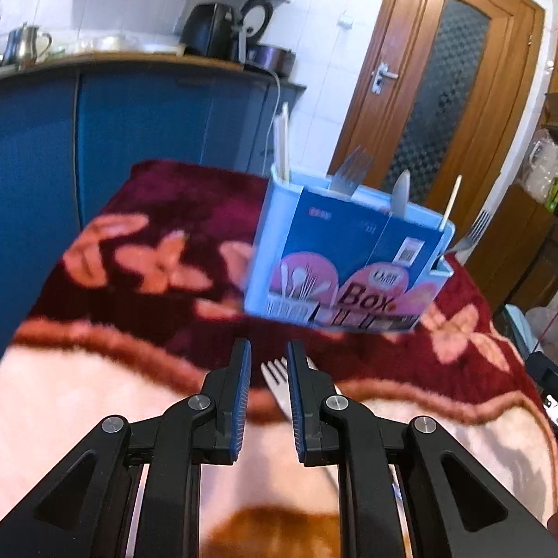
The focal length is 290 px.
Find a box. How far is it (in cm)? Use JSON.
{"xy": [335, 262], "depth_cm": 20.9}
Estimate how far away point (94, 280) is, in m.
0.239
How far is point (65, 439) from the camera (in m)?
0.119
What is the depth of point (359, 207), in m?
0.184
